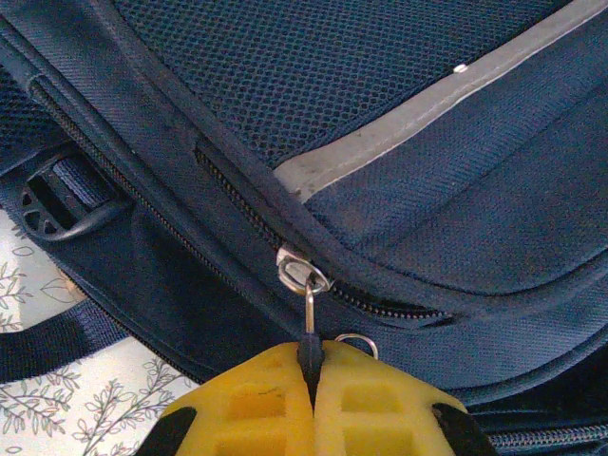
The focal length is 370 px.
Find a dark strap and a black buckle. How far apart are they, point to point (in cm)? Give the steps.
Dark strap: at (32, 351), depth ≈ 16.1 cm
Black buckle: at (68, 199), depth ≈ 13.1 cm
Offset across the image ≈ 7.4 cm
Depth offset = 16.1 - 13.1 = 3.0 cm
Total distance = √(offset across the image² + depth offset²) = √(7.4² + 3.0²) = 8.0 cm
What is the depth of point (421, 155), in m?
0.087
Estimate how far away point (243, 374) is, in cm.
7.5
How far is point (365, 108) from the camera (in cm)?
9.2
